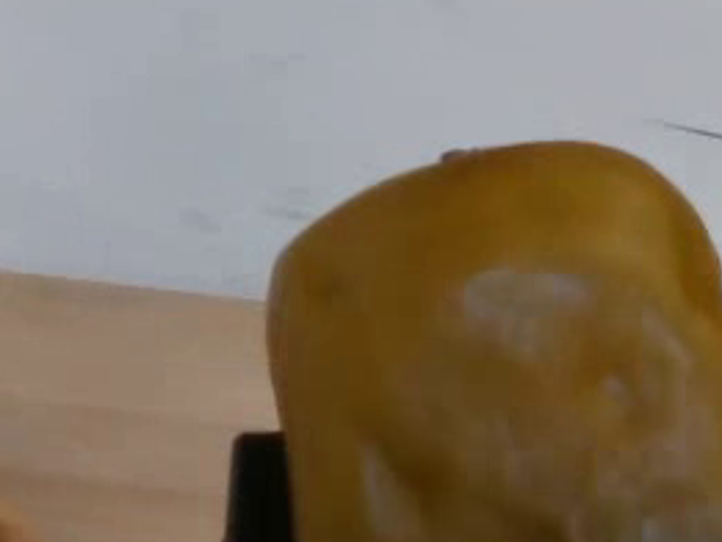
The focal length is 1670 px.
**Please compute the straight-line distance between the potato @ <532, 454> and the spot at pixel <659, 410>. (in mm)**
Around 12 mm

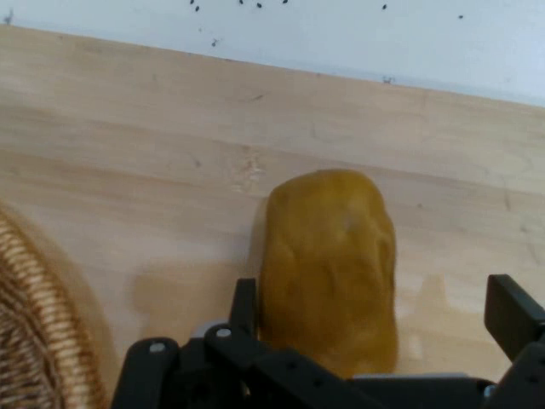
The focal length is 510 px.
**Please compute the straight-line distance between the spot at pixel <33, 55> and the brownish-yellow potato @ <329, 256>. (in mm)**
Around 198 mm

